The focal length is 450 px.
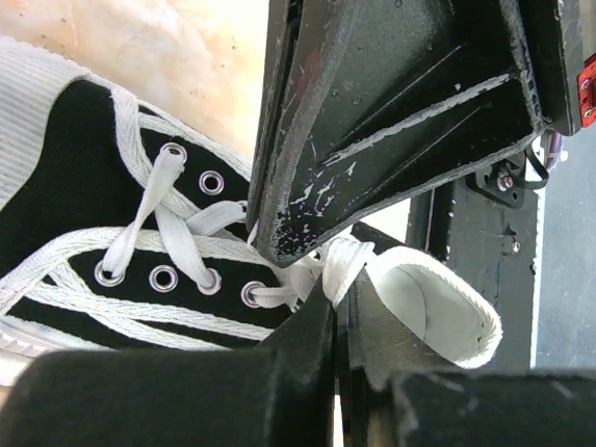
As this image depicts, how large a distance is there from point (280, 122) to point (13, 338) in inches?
4.26

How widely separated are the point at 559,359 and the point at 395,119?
37.4cm

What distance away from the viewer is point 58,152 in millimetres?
144

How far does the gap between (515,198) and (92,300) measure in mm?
320

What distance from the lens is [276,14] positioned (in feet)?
0.333

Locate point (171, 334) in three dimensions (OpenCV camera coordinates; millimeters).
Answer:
(-41, 36, 152)

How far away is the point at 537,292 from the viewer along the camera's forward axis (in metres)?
0.365

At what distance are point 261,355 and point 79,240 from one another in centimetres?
12.5

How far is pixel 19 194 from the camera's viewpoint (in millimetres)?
139

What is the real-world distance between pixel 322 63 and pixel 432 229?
25.1 cm

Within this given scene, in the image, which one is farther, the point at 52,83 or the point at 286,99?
the point at 52,83

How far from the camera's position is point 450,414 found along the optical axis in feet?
0.100

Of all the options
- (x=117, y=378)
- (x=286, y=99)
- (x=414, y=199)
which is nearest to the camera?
(x=117, y=378)

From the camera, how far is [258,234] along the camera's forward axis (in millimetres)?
123

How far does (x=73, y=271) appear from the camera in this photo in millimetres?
142

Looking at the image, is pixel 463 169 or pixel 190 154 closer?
pixel 463 169

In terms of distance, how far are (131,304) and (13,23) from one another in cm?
11.9

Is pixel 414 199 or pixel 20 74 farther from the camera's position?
pixel 414 199

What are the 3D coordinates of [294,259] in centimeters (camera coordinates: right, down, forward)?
(-0.1, 1.0, 13.0)

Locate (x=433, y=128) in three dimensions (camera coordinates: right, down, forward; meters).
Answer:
(0.035, -0.025, 0.114)

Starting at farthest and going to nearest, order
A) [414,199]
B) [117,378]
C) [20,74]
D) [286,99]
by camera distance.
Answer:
[414,199], [20,74], [286,99], [117,378]

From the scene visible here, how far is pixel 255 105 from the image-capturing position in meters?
0.235

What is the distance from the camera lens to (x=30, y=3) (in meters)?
0.183
